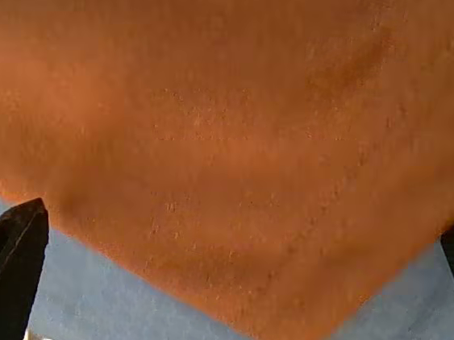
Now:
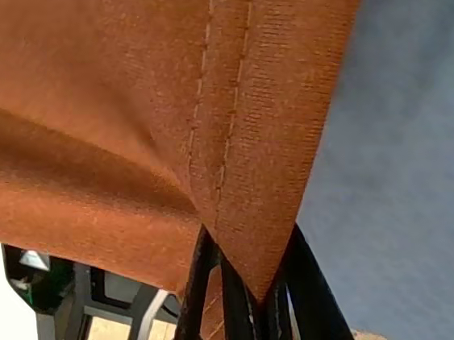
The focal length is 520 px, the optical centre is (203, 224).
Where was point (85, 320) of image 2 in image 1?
out of view
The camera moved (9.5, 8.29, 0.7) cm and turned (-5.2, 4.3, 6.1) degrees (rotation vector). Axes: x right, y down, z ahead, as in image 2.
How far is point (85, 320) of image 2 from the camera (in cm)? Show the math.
Match in image 1: out of view, so can't triangulate
Depth by eye ≈ 78.0 cm
